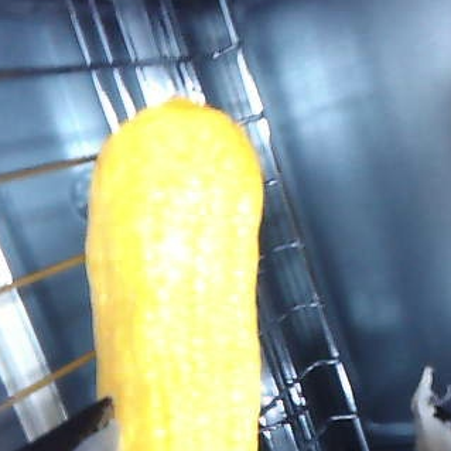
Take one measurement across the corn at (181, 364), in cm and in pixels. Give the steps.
Physical size ≈ 3.9 cm
Edge pixels: (96, 364), (260, 364)
Size in pixels = 260 - 96 = 164 px
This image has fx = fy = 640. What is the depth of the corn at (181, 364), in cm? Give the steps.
Distance from the camera = focal length · physical size / size in pixels = 640 · 3.9 / 164 = 15.2 cm
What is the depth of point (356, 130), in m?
0.299
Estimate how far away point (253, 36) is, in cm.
30.9
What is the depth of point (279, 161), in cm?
31.6
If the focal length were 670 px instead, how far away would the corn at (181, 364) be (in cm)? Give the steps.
Distance from the camera = focal length · physical size / size in pixels = 670 · 3.9 / 164 = 15.9 cm
